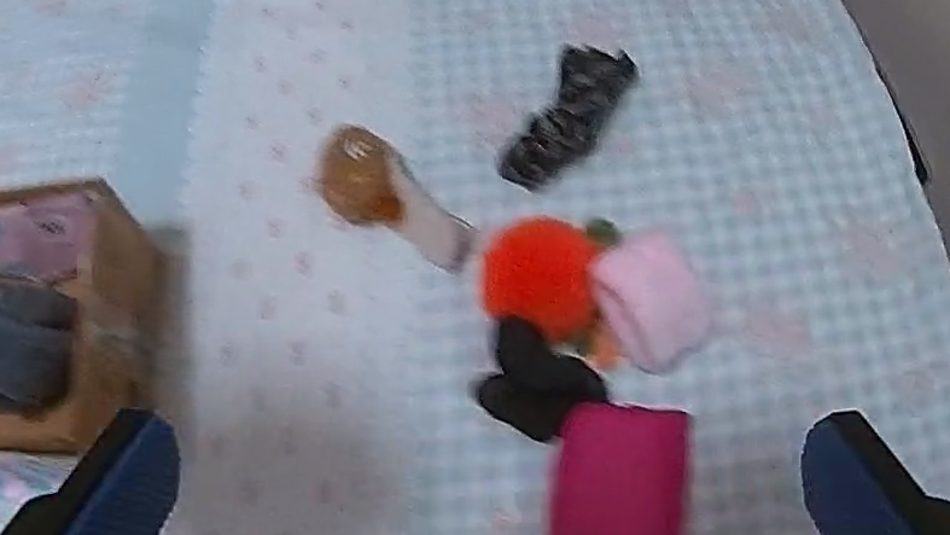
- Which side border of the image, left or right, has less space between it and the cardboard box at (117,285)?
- Left.
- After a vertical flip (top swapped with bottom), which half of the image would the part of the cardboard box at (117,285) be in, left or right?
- Left.
